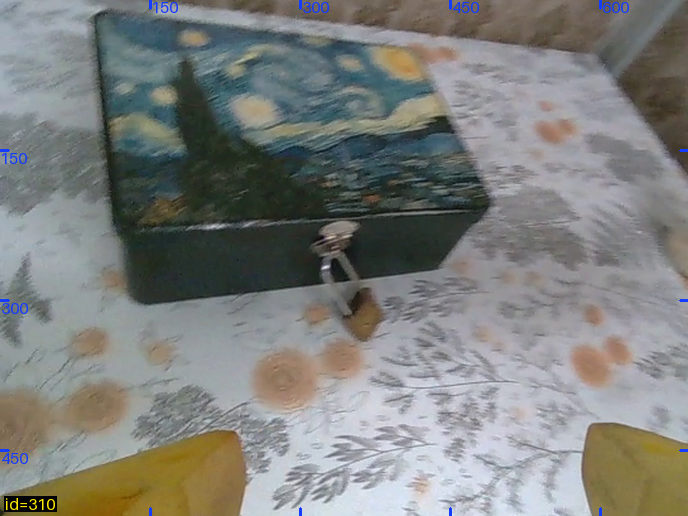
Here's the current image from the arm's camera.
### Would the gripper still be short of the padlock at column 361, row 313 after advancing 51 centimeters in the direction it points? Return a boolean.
False

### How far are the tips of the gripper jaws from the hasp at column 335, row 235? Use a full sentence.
The hasp at column 335, row 235 sits 22.4 centimeters from the gripper's fingertips.

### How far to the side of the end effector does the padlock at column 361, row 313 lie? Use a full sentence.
To line the gripper up with the padlock at column 361, row 313, it needs to move 3.2 centimeters left.

